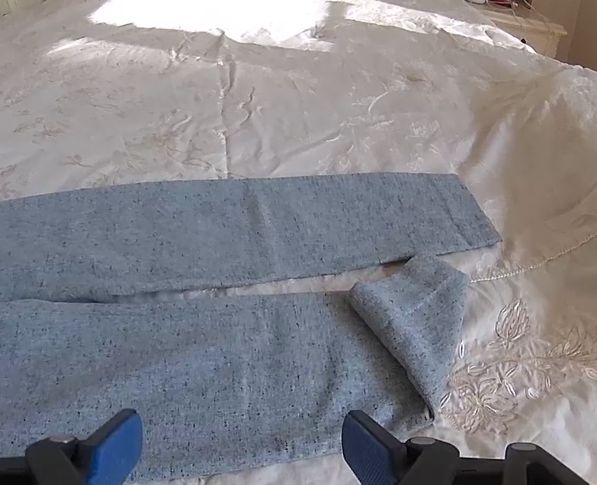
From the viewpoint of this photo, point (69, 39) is 112.2 cm away.
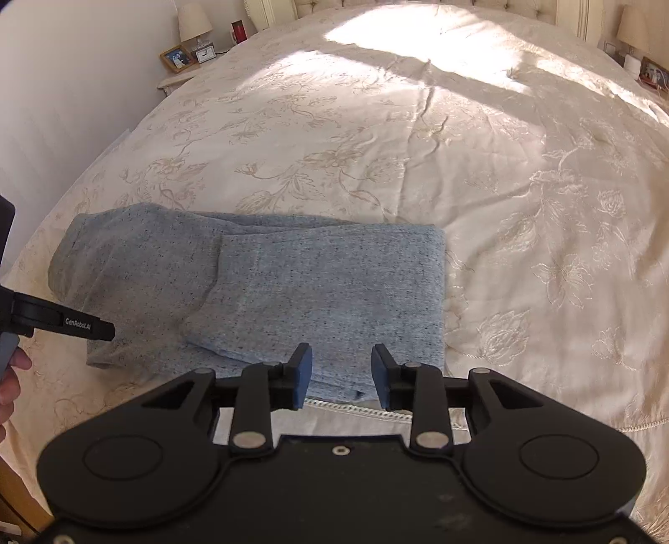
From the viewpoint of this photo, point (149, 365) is 28.6 cm away.
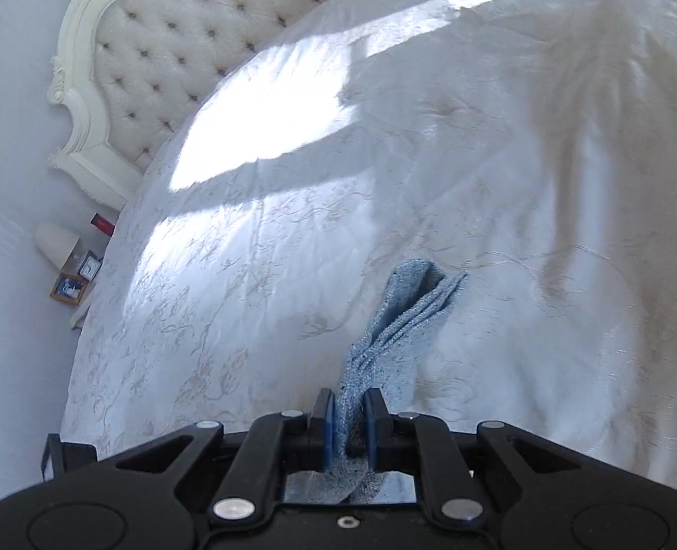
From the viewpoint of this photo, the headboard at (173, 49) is 128.6 cm away.
